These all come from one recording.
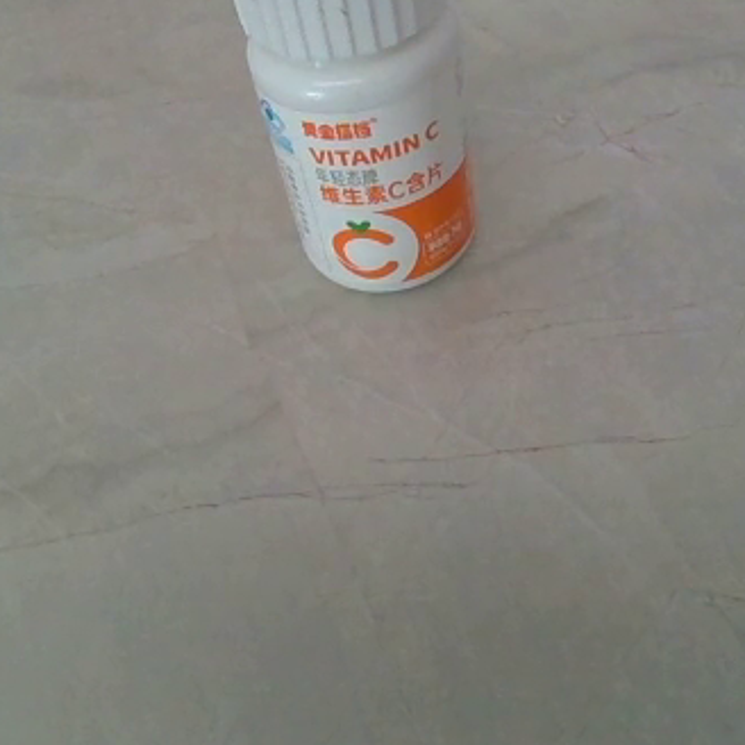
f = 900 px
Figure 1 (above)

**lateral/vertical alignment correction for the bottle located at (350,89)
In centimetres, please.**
0.7 to the left / 3.7 up

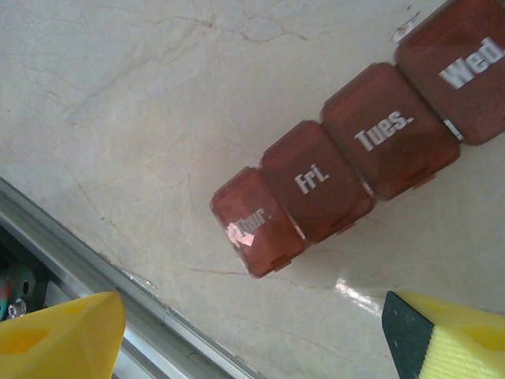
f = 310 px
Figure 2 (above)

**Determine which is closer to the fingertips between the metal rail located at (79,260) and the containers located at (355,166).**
containers

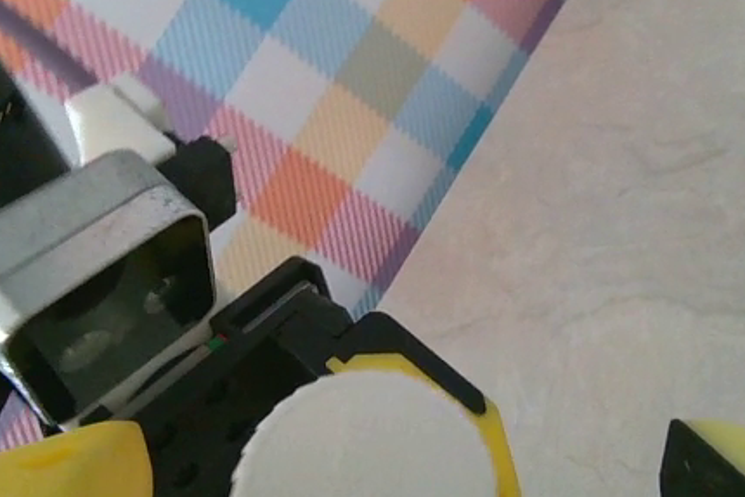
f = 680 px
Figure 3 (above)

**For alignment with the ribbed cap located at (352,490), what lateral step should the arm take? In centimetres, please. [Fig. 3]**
0.8 to the left

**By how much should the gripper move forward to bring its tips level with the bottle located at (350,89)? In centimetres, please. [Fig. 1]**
10.2

